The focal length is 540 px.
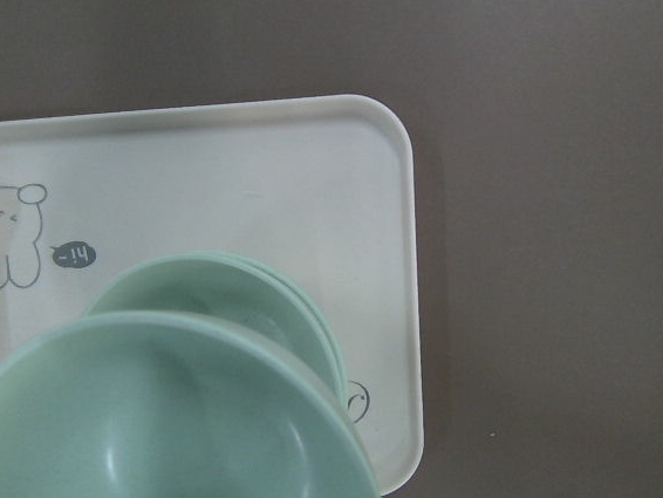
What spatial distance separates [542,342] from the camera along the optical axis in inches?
11.43

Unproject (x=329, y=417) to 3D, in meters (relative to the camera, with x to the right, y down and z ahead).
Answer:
(-0.001, 0.063, 0.200)

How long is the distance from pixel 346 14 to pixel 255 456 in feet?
0.743

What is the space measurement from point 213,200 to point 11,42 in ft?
0.510

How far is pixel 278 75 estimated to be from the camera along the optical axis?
11.85 inches

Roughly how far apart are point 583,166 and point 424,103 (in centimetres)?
8.9

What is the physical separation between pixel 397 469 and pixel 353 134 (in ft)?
0.616

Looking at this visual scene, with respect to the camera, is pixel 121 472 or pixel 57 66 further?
pixel 57 66

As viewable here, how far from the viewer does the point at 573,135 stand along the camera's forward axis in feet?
0.923

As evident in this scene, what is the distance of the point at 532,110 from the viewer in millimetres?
283

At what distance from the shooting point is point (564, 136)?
28.2 cm

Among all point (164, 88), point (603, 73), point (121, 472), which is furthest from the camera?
point (164, 88)

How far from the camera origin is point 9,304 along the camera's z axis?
0.332 metres

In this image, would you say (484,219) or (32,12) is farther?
(32,12)

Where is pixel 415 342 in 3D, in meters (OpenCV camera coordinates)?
(0.046, 0.052, 0.297)

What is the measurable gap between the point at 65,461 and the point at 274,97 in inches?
8.01

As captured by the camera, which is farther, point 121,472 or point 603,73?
point 603,73

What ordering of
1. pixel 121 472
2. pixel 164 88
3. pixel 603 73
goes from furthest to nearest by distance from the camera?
pixel 164 88 > pixel 603 73 > pixel 121 472

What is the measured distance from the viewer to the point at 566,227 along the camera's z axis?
28.5cm

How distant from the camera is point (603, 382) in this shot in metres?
0.287

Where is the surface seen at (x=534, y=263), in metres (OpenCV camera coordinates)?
(0.108, 0.008, 0.288)

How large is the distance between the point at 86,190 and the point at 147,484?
18.4 centimetres

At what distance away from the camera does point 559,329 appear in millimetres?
289
